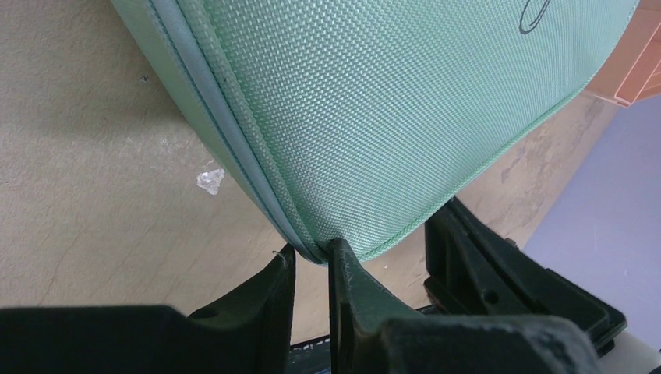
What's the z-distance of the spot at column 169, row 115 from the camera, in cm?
16.5 cm
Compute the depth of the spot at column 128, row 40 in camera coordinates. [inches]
5.5 in
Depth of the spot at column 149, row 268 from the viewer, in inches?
7.9 in
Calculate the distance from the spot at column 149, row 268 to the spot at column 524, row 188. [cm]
55.8 cm
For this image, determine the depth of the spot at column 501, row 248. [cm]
20.3 cm
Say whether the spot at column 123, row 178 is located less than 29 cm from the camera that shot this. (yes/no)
yes
